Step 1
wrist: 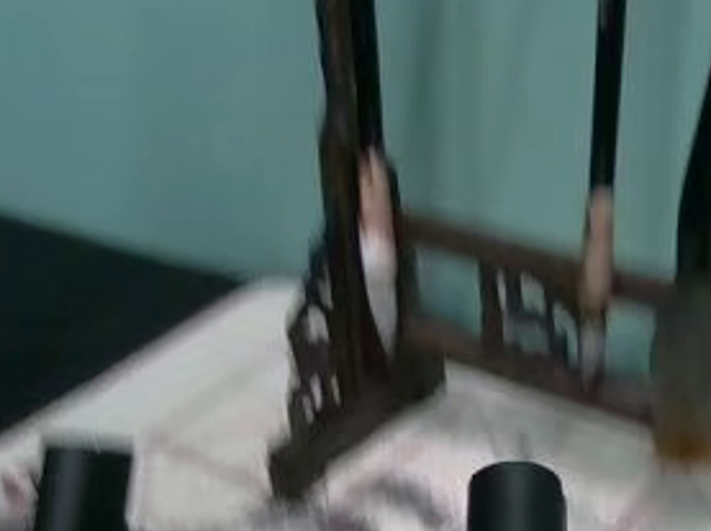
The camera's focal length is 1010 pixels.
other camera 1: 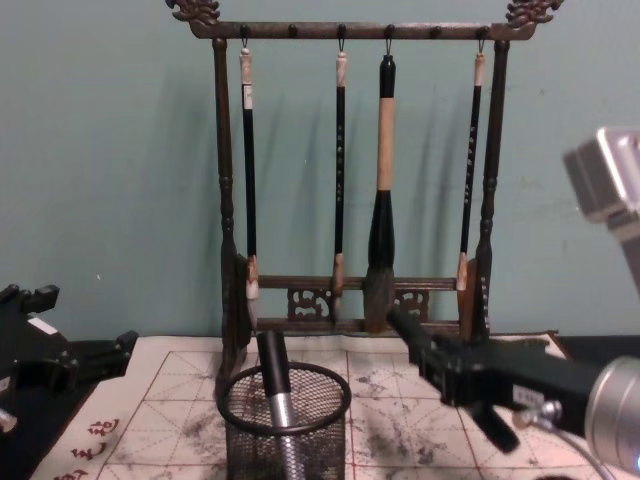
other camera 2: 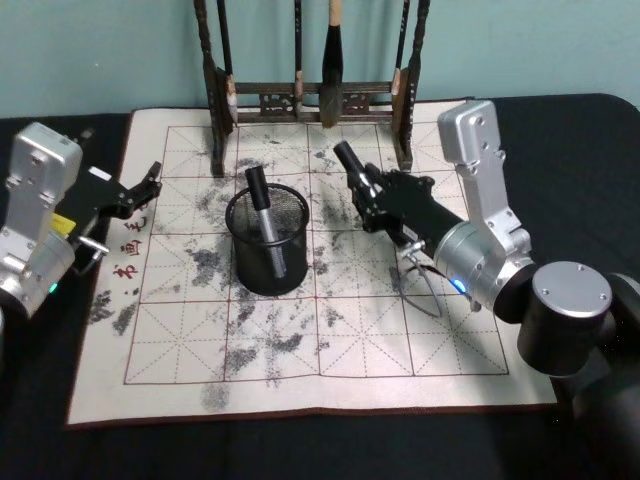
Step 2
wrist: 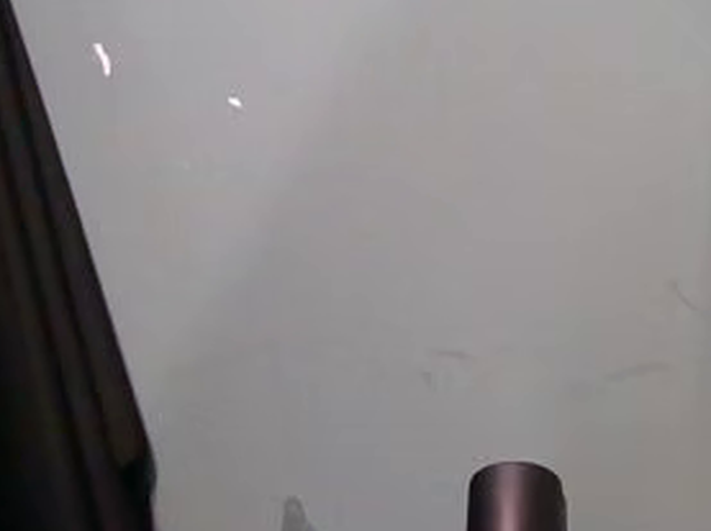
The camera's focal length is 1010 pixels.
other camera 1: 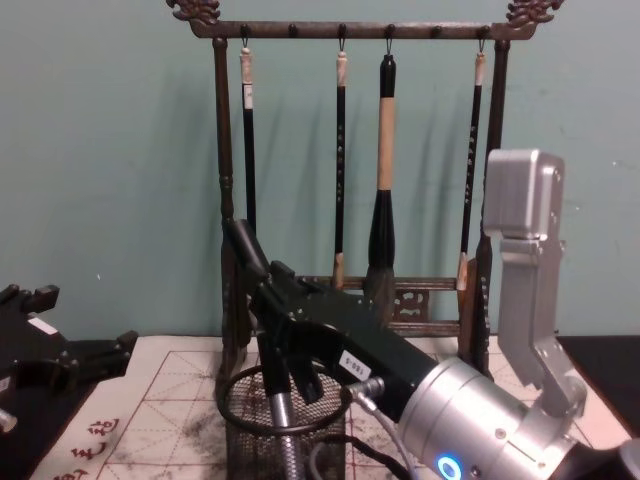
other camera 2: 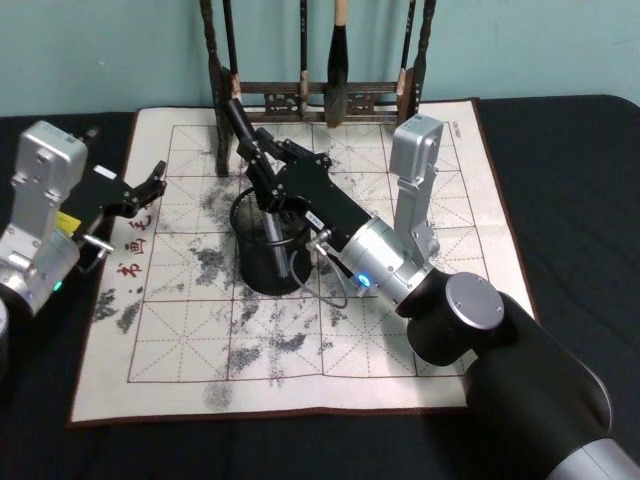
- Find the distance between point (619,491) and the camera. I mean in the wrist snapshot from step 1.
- 37.2cm
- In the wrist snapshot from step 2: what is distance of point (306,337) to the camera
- 69.0cm
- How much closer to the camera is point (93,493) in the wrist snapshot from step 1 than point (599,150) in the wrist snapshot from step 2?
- 25.6cm
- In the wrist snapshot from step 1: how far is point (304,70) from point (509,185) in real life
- 11.7cm
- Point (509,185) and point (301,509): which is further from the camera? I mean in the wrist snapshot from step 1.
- point (509,185)
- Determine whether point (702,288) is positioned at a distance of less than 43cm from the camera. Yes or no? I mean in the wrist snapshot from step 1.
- yes
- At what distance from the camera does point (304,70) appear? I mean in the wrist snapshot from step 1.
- 49.4cm
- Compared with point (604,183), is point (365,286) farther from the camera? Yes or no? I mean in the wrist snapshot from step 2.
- yes
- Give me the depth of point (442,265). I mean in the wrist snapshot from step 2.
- 57.1cm
